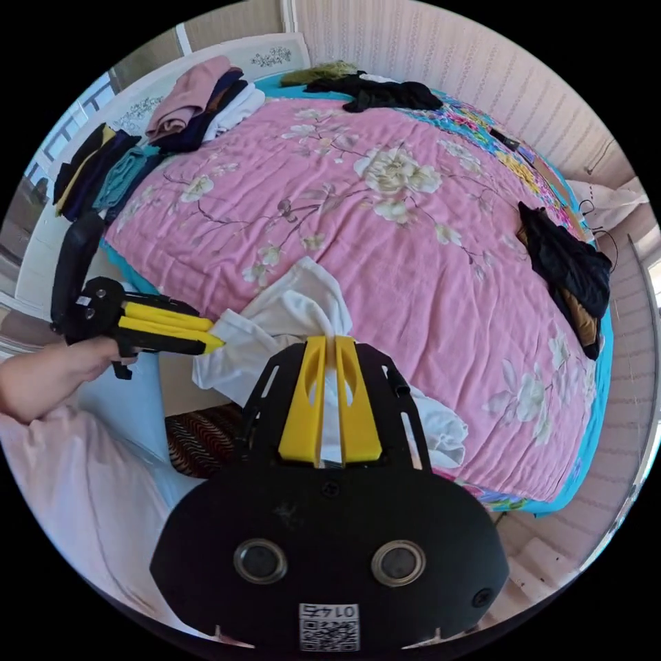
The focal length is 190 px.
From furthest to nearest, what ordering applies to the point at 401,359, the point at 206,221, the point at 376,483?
1. the point at 206,221
2. the point at 401,359
3. the point at 376,483

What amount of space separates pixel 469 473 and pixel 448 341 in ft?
0.601

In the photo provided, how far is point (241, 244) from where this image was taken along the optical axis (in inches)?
8.80

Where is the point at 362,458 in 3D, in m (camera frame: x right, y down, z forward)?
(0.010, 0.040, 0.057)

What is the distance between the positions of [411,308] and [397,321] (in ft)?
0.075

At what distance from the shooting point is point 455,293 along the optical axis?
0.202 metres

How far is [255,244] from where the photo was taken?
0.734 feet

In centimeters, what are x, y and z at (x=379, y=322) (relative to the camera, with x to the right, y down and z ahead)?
(5.1, -1.7, 20.2)

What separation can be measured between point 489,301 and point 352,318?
0.187 metres

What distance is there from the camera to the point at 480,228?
224 mm

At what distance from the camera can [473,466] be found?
177 millimetres

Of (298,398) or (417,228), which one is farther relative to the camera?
(417,228)

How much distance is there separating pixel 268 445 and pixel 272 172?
38.3 cm

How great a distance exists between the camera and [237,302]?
0.211m

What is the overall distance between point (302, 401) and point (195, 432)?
420 mm

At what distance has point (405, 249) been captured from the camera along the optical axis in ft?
0.698

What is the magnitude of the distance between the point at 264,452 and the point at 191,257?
28.6 centimetres

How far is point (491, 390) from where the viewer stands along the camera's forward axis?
0.183 m

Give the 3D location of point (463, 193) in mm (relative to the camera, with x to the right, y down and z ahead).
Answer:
(235, -257, 235)

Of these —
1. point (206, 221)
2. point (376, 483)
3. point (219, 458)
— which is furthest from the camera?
point (219, 458)

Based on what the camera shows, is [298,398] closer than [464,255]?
Yes

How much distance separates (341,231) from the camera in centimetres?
22.4

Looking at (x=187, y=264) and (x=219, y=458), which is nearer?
(x=187, y=264)
